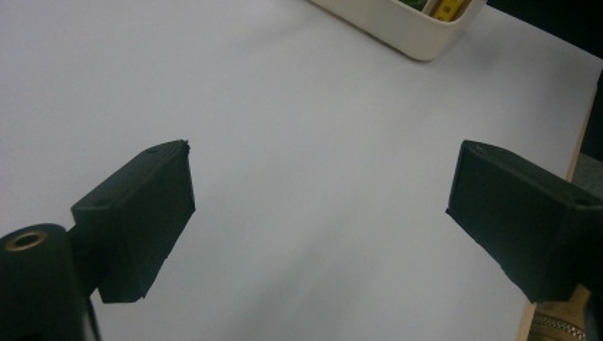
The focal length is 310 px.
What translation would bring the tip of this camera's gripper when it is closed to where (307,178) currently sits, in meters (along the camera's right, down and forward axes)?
(0.000, 0.010, 0.119)

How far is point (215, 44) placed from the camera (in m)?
0.303

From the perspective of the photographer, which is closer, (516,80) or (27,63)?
(27,63)

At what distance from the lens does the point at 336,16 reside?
365mm

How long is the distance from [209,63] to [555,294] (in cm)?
28.9

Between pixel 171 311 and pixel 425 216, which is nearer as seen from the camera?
pixel 171 311

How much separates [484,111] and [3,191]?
0.388 metres

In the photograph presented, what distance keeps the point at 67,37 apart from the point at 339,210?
0.287 m

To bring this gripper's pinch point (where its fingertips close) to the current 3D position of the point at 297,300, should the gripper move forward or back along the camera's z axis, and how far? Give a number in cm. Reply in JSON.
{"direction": "forward", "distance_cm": 6.8}

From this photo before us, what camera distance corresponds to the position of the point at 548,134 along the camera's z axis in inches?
11.76

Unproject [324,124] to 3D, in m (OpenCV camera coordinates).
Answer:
(0.020, -0.039, 0.262)

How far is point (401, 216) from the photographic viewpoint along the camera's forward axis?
219 millimetres

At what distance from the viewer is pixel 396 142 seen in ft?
0.858

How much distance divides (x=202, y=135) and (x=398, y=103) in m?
0.181

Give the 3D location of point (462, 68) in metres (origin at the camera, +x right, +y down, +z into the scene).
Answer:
(0.180, -0.114, 0.343)

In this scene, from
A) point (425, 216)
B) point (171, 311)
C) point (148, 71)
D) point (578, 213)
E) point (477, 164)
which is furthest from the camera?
point (148, 71)

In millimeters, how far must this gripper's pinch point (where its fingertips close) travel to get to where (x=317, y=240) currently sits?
104

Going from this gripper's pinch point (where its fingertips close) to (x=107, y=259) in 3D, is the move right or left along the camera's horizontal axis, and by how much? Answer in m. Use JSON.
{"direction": "left", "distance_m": 0.046}

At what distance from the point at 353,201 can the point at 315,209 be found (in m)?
0.030

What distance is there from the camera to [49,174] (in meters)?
0.199

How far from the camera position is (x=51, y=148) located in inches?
8.24

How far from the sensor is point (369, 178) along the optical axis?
0.772ft

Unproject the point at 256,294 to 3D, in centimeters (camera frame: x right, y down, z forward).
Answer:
(-2.5, 7.0, 17.5)

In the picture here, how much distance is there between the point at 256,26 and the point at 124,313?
0.292 metres

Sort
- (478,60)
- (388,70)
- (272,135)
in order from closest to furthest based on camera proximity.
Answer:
(272,135)
(388,70)
(478,60)

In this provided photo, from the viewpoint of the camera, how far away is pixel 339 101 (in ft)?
0.922

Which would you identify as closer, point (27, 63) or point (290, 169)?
point (290, 169)
